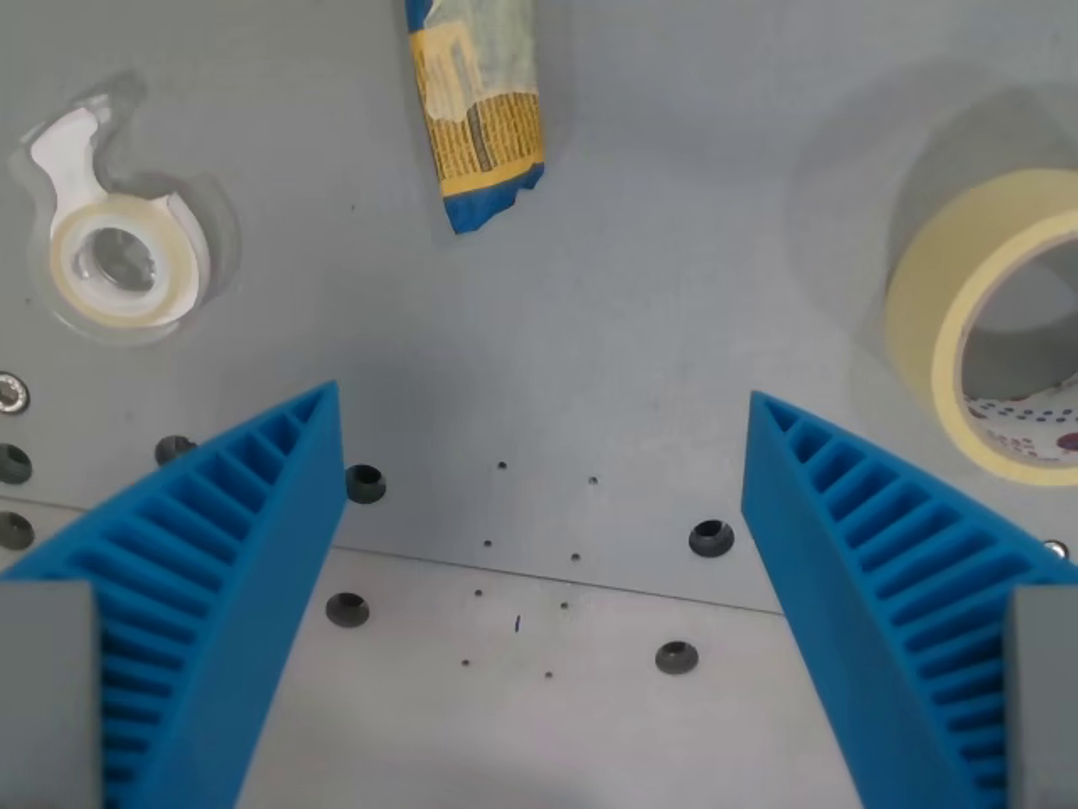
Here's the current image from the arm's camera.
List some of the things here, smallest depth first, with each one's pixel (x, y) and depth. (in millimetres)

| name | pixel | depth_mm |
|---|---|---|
| yellow blue snack wrapper | [475, 63] | 304 |
| masking tape roll | [939, 289] | 329 |
| masking tape roll | [177, 283] | 352 |
| clear tape dispenser | [113, 267] | 361 |

